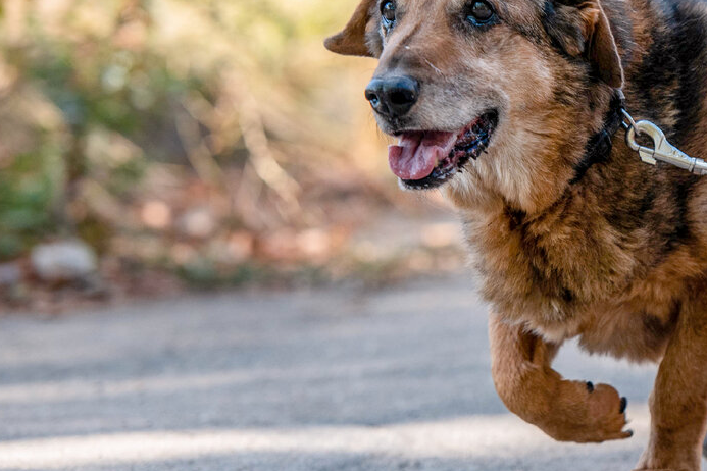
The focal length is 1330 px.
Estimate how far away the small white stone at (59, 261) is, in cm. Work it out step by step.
Endpoints: (30, 263), (96, 258)
True size ≈ 35.2 cm
Size in the image = √((96 - 30)² + (263 - 258)²) = 66 px
Depth = focal length · true size / size in the image = 1330 · 35.2 / 66 = 709.3 cm
